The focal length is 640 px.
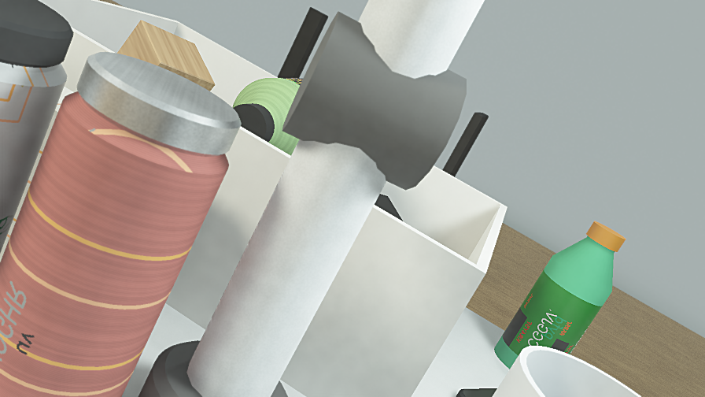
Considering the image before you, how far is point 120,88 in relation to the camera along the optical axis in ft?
0.715

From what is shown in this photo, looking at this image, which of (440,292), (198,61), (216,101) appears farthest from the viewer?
(198,61)

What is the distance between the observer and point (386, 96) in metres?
0.235

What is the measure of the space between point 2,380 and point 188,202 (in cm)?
9.9

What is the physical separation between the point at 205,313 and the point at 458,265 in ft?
0.516

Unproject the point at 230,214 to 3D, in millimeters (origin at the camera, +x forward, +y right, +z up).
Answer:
(377, -72, -9)

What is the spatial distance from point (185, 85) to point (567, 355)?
0.695 feet

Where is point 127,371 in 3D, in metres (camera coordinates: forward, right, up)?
(0.269, -0.095, -0.072)

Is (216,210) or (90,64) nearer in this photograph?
(90,64)

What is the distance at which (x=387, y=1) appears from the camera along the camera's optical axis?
0.771 ft

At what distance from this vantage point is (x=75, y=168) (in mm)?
224

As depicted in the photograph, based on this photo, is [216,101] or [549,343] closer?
[216,101]

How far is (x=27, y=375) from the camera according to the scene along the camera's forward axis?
0.243 meters

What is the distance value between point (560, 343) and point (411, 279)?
0.263 metres

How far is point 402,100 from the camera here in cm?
23.6

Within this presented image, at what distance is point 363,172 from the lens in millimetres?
249

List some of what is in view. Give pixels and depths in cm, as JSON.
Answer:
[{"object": "bottle", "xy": [564, 296], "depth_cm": 54.7}, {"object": "jar", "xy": [107, 226], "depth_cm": 22.8}]

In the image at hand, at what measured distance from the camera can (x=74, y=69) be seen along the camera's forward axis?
39.4 cm
